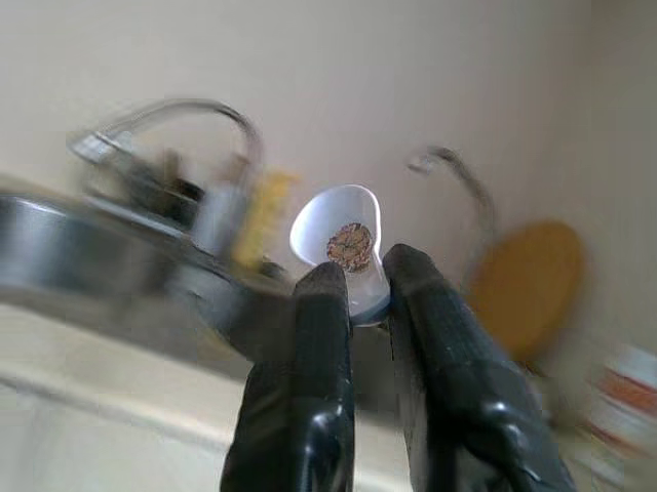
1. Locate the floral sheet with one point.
I can't spot any floral sheet.
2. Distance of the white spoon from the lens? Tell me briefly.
123mm from the camera.
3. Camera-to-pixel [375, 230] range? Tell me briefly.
Its depth is about 115mm.
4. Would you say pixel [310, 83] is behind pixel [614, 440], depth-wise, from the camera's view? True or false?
True.
